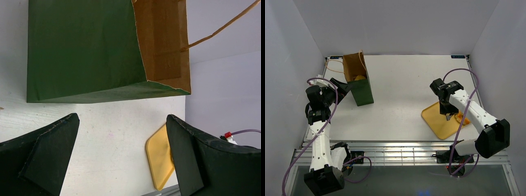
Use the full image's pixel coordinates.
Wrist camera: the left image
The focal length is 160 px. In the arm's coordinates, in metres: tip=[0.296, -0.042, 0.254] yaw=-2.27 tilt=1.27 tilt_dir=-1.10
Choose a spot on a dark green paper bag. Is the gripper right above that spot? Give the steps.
Dark green paper bag: pixel (81, 49)
Spot straight below the gripper: (24, 123)
Error right in the image ≈ -0.014 m (measured parallel to the ground, though from here the point appears right of the landing spot)
Error up in the image ≈ 0.081 m
Image right, in the arm's axes = (cos(yaw), sin(yaw)) = (cos(-2.27), sin(-2.27)) = (-0.644, -0.765)
Image up, in the arm's axes = (-sin(yaw), cos(yaw)) = (0.765, -0.644)
Move = error right × image right + error up × image up = -0.014 × (-0.644, -0.765) + 0.081 × (0.765, -0.644) = (0.071, -0.041) m
Target = tip + move = (0.296, -0.042) + (0.071, -0.041) = (0.367, -0.083) m
Distance to move = √(0.071² + (-0.041)²) = 0.082 m
Lined up (within 0.02 m)? 0.082 ≥ 0.02, so no
